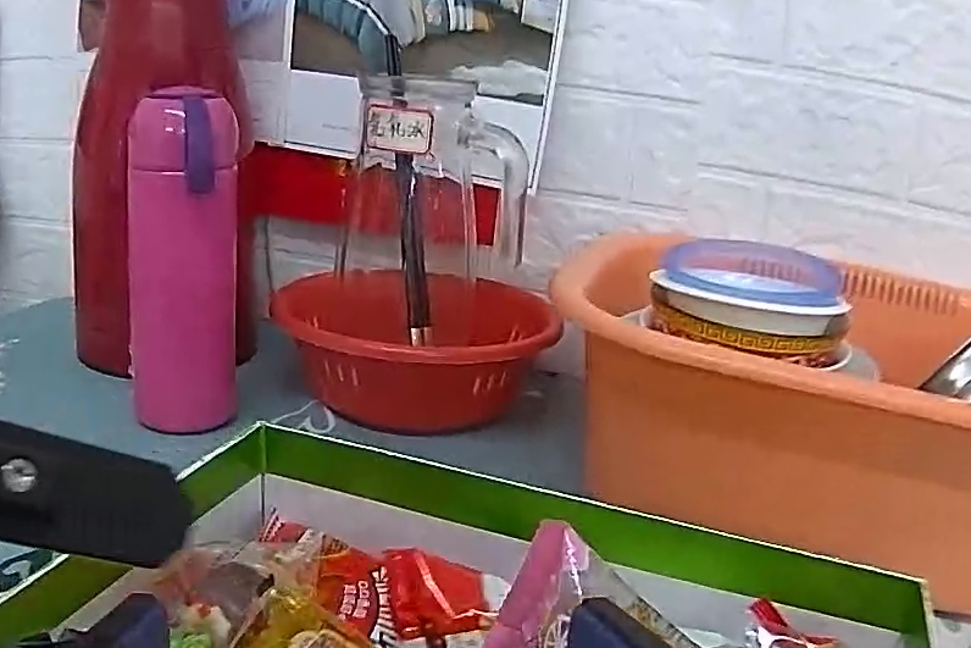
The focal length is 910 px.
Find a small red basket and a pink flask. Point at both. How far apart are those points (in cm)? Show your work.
Small red basket: pixel (416, 360), depth ≈ 47.6 cm
Pink flask: pixel (184, 258), depth ≈ 47.0 cm
Offset in the image plane ≈ 13.4 cm
Depth offset = 47.6 - 47.0 = 0.6 cm
Straight-line distance = √(offset in the image plane² + depth offset²) = √(13.4² + 0.6²) = 13.4 cm
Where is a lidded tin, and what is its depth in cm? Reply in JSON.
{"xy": [752, 314], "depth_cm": 39.5}
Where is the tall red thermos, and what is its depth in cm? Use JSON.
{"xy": [160, 26], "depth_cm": 51.9}
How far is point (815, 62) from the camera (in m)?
0.49
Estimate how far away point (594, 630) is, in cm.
12.0
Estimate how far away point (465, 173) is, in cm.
53.1
